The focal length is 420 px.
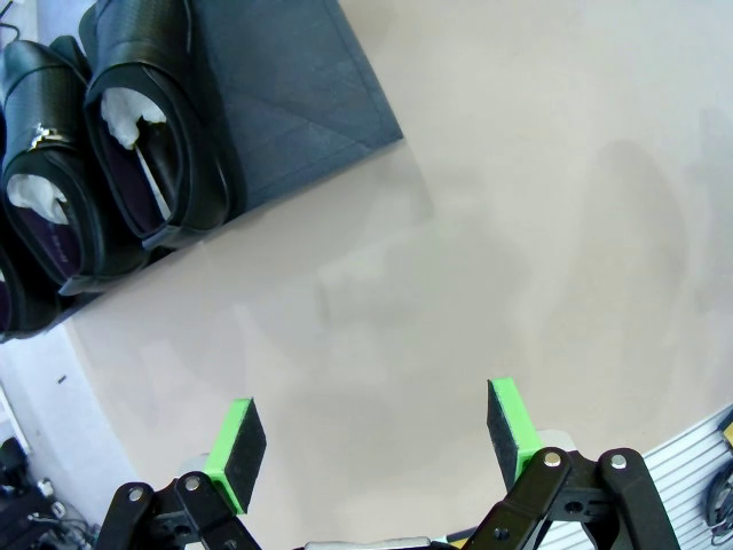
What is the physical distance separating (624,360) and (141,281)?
51.4 cm

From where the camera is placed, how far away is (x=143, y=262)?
0.310 meters

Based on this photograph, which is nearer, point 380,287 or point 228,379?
point 380,287

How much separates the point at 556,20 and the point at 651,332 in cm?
32.3

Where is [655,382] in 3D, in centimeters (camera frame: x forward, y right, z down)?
(35.4, 29.9, 10.5)

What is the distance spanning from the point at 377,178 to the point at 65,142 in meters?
0.264

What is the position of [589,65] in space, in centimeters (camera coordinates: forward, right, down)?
(32.3, 21.1, -20.7)

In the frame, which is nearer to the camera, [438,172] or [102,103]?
[102,103]

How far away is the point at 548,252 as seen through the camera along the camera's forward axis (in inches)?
13.96

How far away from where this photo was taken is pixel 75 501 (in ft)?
5.552

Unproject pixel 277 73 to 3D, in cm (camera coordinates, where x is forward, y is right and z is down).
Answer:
(28.3, -6.9, -15.7)

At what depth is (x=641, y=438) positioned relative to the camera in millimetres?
363

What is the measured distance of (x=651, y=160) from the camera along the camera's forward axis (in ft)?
1.074

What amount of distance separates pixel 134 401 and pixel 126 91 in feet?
1.190

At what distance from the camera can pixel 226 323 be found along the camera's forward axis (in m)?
0.403

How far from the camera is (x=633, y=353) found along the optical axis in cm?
35.4

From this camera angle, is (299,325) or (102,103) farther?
(299,325)

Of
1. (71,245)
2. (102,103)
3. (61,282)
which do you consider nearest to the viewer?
(102,103)

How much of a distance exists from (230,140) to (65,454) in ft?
7.352

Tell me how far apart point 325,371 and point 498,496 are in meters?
0.232

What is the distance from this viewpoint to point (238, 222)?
0.387 meters

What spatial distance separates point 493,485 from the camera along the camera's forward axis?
1.284 ft

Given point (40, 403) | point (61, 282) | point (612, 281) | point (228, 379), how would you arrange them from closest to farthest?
point (61, 282), point (612, 281), point (228, 379), point (40, 403)
